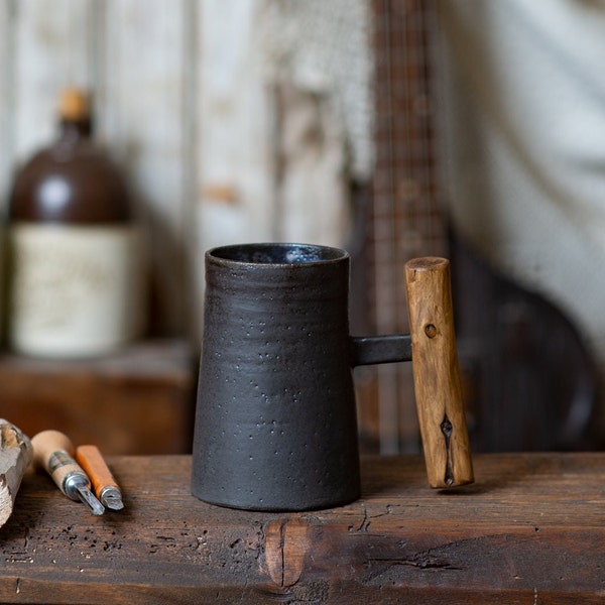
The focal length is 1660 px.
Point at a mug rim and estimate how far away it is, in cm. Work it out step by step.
Location: (267, 246)
Opposite edges: (206, 254), (348, 254)
Apparent span = 348 - 206 = 142 px
True span ≈ 8.3 cm
Distance = focal length * true span / apparent span = 1660 * 8.3 / 142 = 97.0 cm
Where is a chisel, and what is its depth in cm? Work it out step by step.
Location: (64, 468)
Opposite edges: (38, 433), (98, 513)
Apparent span = sqrt((98 - 38)^2 + (513 - 433)^2) = 100 px
True span ≈ 5.8 cm
Distance = focal length * true span / apparent span = 1660 * 5.8 / 100 = 96.3 cm
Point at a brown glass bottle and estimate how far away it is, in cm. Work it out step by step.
Location: (73, 246)
Opposite edges: (71, 89), (75, 355)
Apparent span = sqrt((75 - 71)^2 + (355 - 89)^2) = 266 px
True span ≈ 25.3 cm
Distance = focal length * true span / apparent span = 1660 * 25.3 / 266 = 157.9 cm
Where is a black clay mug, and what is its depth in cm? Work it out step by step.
Location: (280, 380)
Opposite edges: (274, 509), (284, 245)
Apparent span = sqrt((284 - 274)^2 + (509 - 245)^2) = 264 px
True span ≈ 14.8 cm
Distance = focal length * true span / apparent span = 1660 * 14.8 / 264 = 93.1 cm
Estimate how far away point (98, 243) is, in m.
1.567
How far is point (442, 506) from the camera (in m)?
0.933
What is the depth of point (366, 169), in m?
1.591
